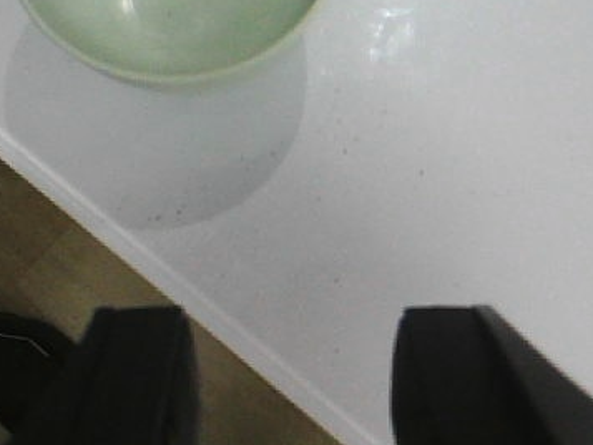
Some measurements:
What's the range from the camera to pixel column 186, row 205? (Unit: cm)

35.7 cm.

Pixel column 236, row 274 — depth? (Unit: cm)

35.1 cm.

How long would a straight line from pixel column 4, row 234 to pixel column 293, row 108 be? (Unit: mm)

876 mm.

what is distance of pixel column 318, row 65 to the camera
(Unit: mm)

372 mm.

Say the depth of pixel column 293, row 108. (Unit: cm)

36.7 cm.

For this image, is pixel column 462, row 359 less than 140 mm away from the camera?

Yes.

